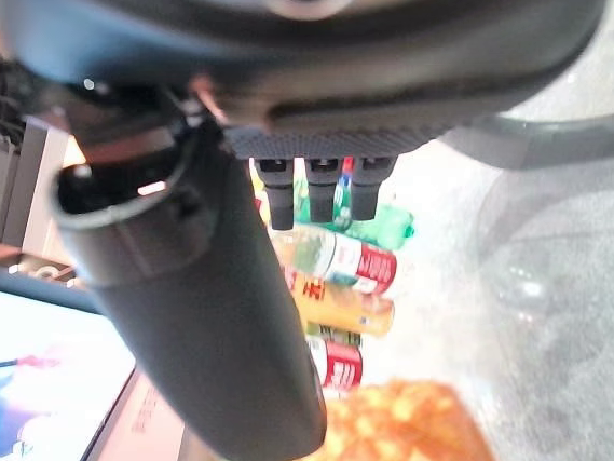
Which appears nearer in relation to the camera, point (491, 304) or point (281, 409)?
point (281, 409)

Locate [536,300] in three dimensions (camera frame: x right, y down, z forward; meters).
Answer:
(0.404, 0.125, 0.587)

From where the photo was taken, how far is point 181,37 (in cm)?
3.9

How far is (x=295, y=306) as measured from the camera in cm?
7.9

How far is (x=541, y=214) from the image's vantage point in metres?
0.627

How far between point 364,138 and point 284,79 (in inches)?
1.09

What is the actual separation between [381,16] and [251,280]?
0.043m

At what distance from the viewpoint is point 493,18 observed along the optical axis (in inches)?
1.68

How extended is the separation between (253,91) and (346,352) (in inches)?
14.32

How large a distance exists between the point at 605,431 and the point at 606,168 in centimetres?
39.5

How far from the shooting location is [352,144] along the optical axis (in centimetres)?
7.3

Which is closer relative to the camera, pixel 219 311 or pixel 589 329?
pixel 219 311

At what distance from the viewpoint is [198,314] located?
2.05 inches

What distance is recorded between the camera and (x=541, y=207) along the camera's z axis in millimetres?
630

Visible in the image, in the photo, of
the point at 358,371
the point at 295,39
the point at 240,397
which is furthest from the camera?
the point at 358,371

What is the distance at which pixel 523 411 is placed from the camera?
54.9 cm

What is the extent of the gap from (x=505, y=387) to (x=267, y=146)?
2.294 ft

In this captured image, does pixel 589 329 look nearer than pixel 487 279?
Yes

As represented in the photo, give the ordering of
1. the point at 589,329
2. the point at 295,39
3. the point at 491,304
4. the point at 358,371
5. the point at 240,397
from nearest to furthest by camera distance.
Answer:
the point at 295,39, the point at 240,397, the point at 358,371, the point at 589,329, the point at 491,304

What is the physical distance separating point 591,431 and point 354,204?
22.03 inches

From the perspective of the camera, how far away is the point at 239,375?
63mm

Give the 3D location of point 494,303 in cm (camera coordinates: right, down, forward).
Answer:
(37.0, 14.6, 65.4)

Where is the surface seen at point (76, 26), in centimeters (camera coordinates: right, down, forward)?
(-2.6, -2.3, 3.7)
